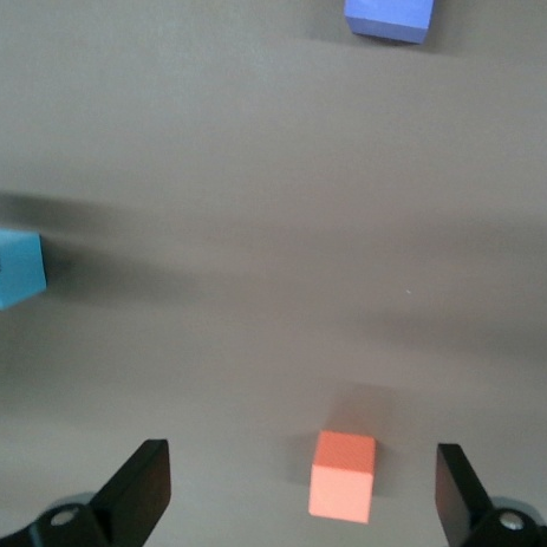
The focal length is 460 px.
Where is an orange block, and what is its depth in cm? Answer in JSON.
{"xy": [345, 475], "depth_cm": 45.7}
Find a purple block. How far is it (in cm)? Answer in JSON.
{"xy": [391, 18], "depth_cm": 31.8}
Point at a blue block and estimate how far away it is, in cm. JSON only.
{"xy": [10, 269], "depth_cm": 43.1}
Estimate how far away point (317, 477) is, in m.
0.460
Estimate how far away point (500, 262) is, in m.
0.427
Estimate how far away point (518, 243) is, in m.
0.419
